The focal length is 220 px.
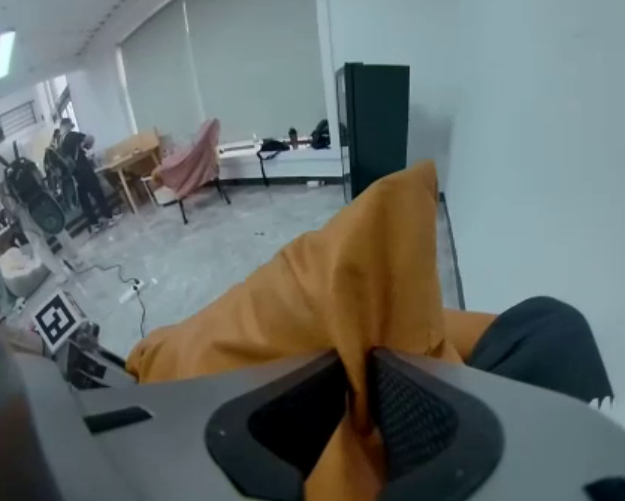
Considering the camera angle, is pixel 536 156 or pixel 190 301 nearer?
pixel 536 156

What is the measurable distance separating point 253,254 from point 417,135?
1644 millimetres

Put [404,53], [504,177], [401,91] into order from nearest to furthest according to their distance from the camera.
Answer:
[504,177]
[401,91]
[404,53]

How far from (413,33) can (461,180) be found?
1260mm

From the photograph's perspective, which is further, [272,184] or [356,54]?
[272,184]

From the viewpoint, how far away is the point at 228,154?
8.745ft

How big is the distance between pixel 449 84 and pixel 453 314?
6.001 feet

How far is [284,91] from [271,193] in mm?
1079

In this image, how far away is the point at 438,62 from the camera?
1.210 m

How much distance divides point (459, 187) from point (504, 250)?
2.481 feet

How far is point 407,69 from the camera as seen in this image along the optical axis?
1.013 meters

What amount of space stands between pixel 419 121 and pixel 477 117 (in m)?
0.995

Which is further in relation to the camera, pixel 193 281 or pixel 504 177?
pixel 193 281

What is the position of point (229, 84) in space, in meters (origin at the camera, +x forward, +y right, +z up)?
(2.237, -1.032, 1.855)

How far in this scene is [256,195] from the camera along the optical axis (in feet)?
8.149

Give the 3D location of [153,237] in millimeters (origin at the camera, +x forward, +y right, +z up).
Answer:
(2186, -1642, 120)

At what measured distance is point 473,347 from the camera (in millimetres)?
308

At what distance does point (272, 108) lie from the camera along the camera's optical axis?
7.326 ft

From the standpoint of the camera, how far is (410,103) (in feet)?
4.978

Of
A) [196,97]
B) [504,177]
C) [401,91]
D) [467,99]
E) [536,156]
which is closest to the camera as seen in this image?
[536,156]

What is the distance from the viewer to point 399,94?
3.625 feet

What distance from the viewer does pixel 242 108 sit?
7.755 feet

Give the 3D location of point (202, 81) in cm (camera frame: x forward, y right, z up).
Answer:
(232.8, -144.1, 200.5)
